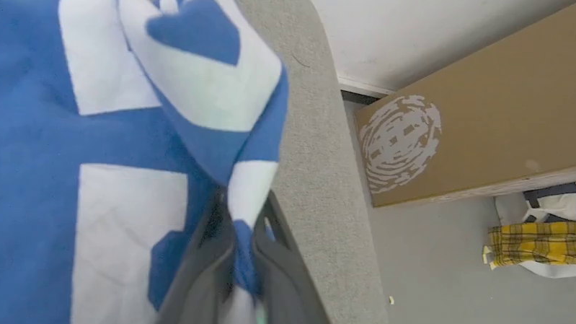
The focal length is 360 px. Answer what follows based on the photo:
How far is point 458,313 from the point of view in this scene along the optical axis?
0.980 m

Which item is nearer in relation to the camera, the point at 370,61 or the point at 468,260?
the point at 370,61

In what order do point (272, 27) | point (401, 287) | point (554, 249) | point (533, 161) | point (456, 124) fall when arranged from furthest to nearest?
point (554, 249)
point (401, 287)
point (456, 124)
point (533, 161)
point (272, 27)

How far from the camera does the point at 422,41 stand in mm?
714

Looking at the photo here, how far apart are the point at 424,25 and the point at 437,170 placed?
279 mm

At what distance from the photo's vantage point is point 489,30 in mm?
708

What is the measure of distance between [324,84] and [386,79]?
55.5 centimetres

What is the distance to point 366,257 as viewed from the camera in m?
0.317

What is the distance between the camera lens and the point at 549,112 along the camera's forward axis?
1.966 ft

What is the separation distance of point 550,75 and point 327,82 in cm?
44.9

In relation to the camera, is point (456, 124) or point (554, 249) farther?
point (554, 249)

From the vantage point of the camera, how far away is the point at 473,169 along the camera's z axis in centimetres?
69.3

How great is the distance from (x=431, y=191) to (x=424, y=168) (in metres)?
0.048

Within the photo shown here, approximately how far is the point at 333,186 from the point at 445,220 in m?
0.855

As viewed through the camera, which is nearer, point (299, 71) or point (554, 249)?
point (299, 71)

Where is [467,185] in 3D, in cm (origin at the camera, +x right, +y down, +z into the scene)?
(32.9, 4.2, 70.2)

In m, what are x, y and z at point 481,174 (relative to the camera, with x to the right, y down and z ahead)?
(0.346, 0.021, 0.682)

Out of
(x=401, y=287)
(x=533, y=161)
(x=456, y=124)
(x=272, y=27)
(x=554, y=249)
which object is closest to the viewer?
(x=272, y=27)

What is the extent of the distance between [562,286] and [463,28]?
1122 millimetres

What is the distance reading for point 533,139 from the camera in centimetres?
61.8

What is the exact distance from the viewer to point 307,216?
27.3cm

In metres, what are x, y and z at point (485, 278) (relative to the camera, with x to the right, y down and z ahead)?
(0.557, 0.331, 1.086)

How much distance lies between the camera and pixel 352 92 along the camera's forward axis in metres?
0.867
